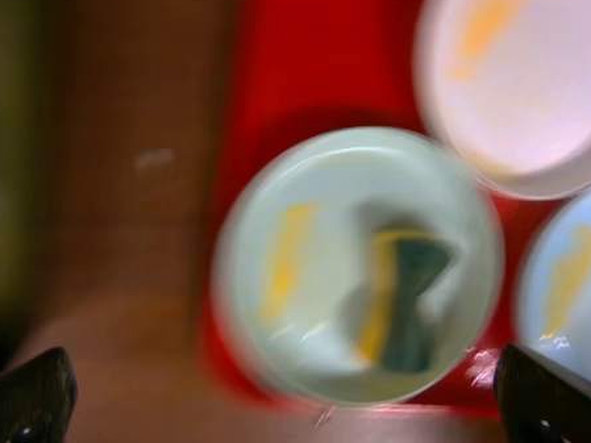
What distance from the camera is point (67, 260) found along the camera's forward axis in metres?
0.265

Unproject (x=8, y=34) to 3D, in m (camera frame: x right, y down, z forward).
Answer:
(-0.168, -0.109, 0.244)

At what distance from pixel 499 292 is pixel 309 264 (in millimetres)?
150

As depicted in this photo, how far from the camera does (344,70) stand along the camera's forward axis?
285 millimetres

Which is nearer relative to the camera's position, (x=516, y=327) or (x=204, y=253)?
(x=204, y=253)

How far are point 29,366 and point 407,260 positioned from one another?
0.766ft

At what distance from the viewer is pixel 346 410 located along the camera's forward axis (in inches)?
12.29

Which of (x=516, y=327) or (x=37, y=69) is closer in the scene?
(x=37, y=69)

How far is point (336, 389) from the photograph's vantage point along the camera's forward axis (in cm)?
29.5

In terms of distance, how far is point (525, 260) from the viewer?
32.7 cm

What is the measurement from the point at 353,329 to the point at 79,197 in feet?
0.660

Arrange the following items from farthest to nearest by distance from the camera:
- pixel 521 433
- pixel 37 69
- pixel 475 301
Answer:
pixel 475 301 → pixel 37 69 → pixel 521 433

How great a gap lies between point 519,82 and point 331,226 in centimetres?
16.8

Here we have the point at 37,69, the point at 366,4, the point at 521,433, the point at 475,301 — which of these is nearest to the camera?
the point at 521,433

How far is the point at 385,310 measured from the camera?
0.945 feet

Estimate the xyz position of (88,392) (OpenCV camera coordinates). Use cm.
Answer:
(-13.5, 11.2, 27.5)

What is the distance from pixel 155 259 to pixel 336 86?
0.165 m

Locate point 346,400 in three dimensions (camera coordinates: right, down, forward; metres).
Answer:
(0.035, 0.121, 0.290)

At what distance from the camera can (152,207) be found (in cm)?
27.2

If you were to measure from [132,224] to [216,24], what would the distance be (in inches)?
5.43

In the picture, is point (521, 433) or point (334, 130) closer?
point (521, 433)

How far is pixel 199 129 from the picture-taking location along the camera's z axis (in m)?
0.273

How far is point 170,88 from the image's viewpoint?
0.266 metres
